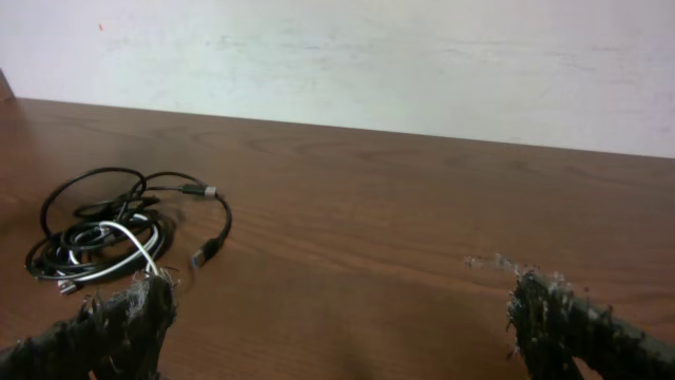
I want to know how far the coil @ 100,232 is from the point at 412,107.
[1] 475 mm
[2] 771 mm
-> [1]
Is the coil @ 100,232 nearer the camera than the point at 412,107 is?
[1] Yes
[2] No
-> [1]
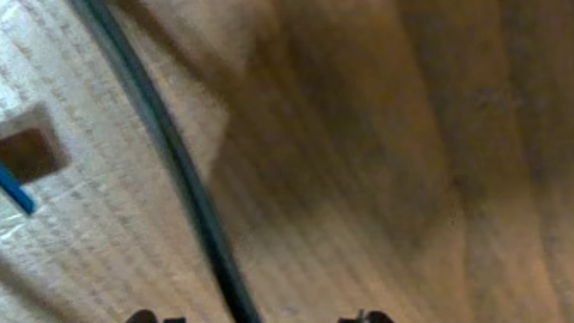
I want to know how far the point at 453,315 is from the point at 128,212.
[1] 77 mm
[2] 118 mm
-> [1]
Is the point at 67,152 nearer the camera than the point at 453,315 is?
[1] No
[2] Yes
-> [2]
